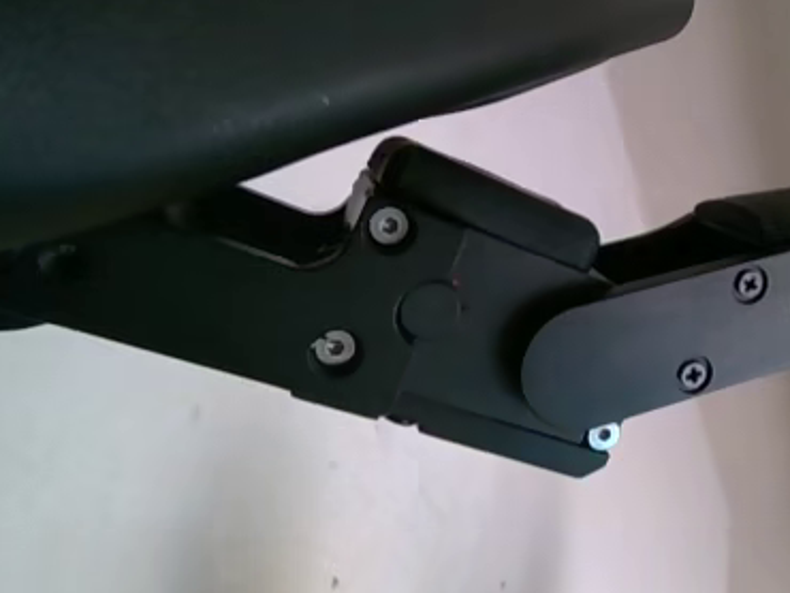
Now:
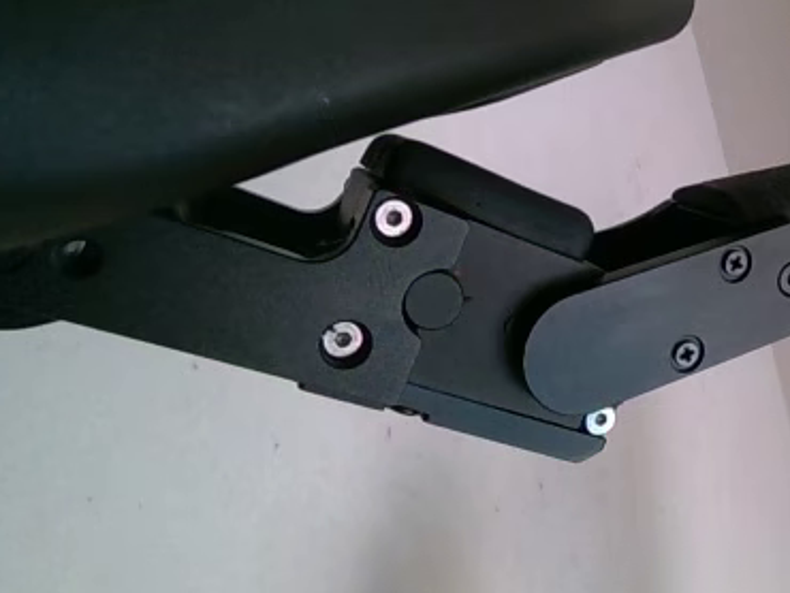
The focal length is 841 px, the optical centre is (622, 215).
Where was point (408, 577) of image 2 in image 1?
[229, 554]
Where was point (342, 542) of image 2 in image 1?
[143, 539]
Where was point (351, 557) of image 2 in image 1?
[155, 552]
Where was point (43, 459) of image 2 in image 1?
out of view
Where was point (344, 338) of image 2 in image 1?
on the gripper
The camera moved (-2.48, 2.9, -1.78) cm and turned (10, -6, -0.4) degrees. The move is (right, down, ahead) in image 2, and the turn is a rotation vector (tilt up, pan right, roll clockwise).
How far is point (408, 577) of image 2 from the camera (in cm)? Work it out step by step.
In image 1: (229, 554)
Lens distortion: small
Corrected for the turn = (229, 554) rotated by (-10, 6, 0.4) degrees = (299, 717)
Parallax in y = 717 - 577 = 140 px
Pixels from centre = 717 - 215 = 502 px
Depth = (focal length · move down - pixels from centre · move ahead) / parallax = (841 · 2.9 - 502 · (-1.78)) / 140 = (2438.9 - (-893.56)) / 140 = 3332.46 / 140 = 23.8 cm
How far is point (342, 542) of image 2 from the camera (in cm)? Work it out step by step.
In image 1: (143, 539)
Lens distortion: small
Corrected for the turn = (143, 539) rotated by (-10, 6, 0.4) degrees = (216, 694)
Parallax in y = 694 - 542 = 152 px
Pixels from centre = 694 - 215 = 479 px
Depth = (focal length · move down - pixels from centre · move ahead) / parallax = (841 · 2.9 - 479 · (-1.78)) / 152 = (2438.9 - (-852.62)) / 152 = 3291.52 / 152 = 21.7 cm
